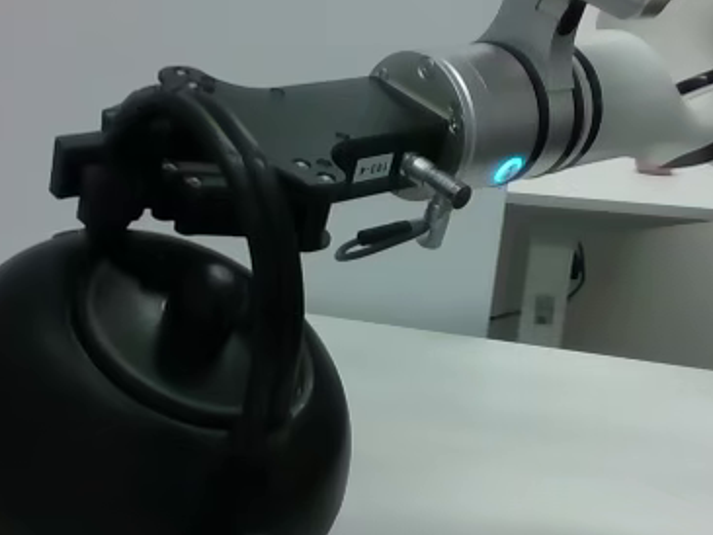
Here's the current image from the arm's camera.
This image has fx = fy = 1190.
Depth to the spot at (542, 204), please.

approximately 171.2 centimetres

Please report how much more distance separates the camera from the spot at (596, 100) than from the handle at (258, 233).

approximately 14.9 centimetres

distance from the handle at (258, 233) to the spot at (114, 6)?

approximately 56.7 centimetres

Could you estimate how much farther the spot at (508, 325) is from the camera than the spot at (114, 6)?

approximately 108.0 centimetres

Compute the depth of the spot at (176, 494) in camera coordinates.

approximately 29.9 centimetres

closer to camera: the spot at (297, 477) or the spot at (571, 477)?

the spot at (297, 477)

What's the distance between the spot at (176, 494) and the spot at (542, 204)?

approximately 145.5 centimetres

